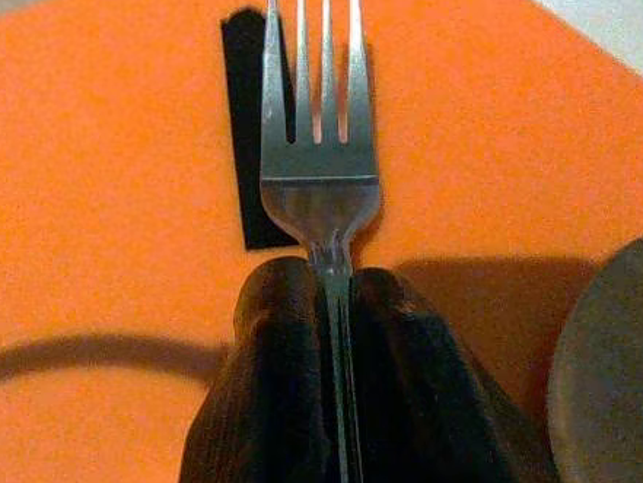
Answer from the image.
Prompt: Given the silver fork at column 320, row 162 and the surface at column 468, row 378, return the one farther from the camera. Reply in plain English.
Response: Of the silver fork at column 320, row 162 and the surface at column 468, row 378, the camera is farther from the silver fork at column 320, row 162.

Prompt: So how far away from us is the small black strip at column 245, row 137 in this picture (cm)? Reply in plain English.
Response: Along the camera's viewing axis, the small black strip at column 245, row 137 is 12.1 centimeters out.

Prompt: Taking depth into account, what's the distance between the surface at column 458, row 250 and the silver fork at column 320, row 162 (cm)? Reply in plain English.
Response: The direct distance between the surface at column 458, row 250 and the silver fork at column 320, row 162 works out to 3.5 centimeters.

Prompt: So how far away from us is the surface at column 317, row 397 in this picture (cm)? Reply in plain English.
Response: In this image, the depth of the surface at column 317, row 397 is roughly 6.4 centimeters.

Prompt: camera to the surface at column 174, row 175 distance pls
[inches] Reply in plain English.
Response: Looking through the camera, the surface at column 174, row 175 is about 4.6 inches away.

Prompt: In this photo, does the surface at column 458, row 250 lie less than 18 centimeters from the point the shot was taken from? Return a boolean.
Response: True

